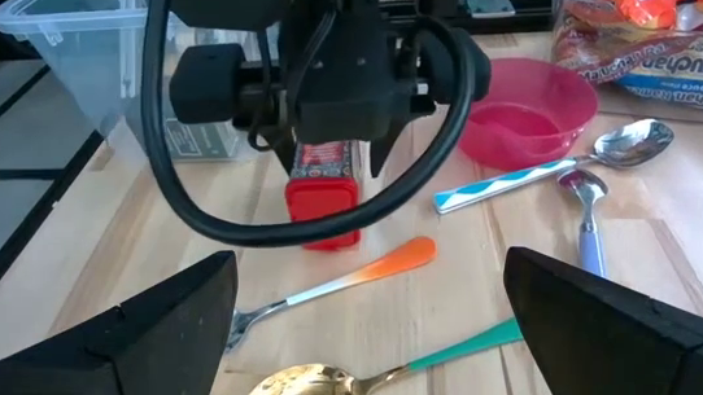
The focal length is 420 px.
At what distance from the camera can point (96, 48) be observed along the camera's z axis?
0.998 feet

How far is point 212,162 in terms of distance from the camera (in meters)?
0.39

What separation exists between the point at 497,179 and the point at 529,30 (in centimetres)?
27.9

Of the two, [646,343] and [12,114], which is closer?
[646,343]

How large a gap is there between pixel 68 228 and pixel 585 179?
1.382 feet

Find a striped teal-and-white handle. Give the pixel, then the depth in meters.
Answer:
[507, 183], 0.329 meters

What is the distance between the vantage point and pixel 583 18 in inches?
14.47

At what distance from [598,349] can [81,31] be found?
13.73 inches

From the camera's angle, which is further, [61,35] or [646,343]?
[61,35]

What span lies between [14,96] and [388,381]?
279.6 cm

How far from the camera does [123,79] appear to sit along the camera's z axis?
32.8cm

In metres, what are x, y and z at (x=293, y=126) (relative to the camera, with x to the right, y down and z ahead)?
(-0.026, -0.032, 0.192)

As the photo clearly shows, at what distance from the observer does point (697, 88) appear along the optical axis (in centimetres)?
36.7

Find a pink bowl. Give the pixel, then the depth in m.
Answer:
[528, 110], 0.404 m

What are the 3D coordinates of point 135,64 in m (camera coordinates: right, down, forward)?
(-0.162, -0.100, 0.313)

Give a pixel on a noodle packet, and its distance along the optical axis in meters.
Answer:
(668, 60), 0.369 meters

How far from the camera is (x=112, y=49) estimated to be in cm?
30.4

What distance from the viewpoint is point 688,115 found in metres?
0.38

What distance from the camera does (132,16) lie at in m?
0.27

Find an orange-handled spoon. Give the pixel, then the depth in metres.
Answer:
(357, 275), 0.293 metres

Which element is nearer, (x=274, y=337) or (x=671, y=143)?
(x=274, y=337)
